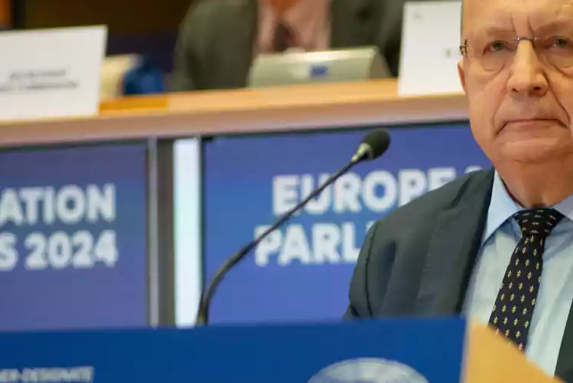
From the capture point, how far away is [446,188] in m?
4.48

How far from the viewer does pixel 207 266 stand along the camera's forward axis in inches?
256

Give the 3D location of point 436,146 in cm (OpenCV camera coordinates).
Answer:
(35, -11, 617)

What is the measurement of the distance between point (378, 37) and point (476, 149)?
2.45 metres

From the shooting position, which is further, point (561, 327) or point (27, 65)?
point (27, 65)

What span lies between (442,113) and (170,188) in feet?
2.69

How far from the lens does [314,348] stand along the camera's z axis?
2.43m

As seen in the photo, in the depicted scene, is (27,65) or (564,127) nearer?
(564,127)

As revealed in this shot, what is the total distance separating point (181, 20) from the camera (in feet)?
39.0

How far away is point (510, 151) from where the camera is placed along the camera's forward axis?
4.04 m

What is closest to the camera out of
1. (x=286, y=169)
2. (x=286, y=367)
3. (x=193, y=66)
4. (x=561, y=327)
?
(x=286, y=367)

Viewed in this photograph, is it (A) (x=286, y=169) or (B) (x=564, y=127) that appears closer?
(B) (x=564, y=127)

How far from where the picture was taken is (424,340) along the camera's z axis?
233 cm

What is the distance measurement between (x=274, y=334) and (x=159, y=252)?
4139 millimetres

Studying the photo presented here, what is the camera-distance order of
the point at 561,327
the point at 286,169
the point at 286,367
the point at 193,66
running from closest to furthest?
the point at 286,367 → the point at 561,327 → the point at 286,169 → the point at 193,66

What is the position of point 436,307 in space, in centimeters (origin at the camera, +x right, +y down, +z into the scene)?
(23, 18, 400)

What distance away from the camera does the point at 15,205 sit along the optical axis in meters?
6.84

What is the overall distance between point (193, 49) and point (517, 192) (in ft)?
15.8

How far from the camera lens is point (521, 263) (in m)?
3.98

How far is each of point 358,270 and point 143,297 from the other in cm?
221

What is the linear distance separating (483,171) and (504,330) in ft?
2.24

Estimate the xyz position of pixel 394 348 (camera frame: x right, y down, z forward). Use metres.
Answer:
(0.10, 0.14, 2.37)

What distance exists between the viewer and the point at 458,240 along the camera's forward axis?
13.6ft
